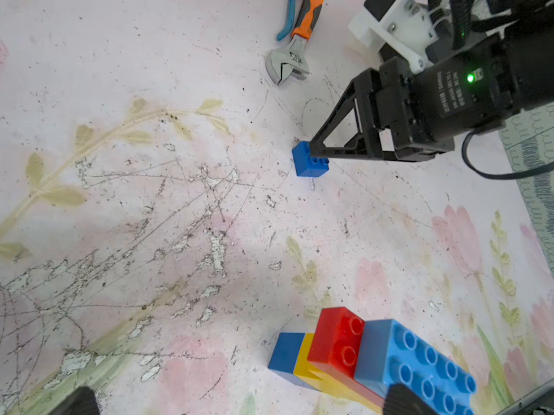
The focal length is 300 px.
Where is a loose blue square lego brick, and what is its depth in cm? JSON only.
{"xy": [308, 161], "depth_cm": 32.5}
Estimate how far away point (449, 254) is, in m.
0.42
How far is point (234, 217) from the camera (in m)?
0.29
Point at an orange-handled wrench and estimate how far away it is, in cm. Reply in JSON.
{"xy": [301, 27], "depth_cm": 39.1}
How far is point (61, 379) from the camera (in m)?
0.20
